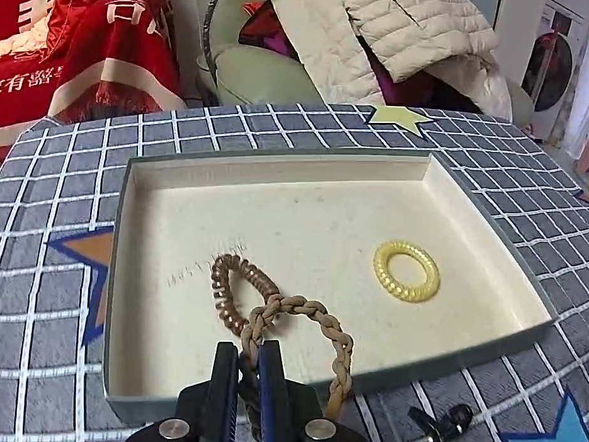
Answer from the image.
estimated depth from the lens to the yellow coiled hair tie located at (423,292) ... 254 mm
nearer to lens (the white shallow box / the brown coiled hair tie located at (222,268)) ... the brown coiled hair tie
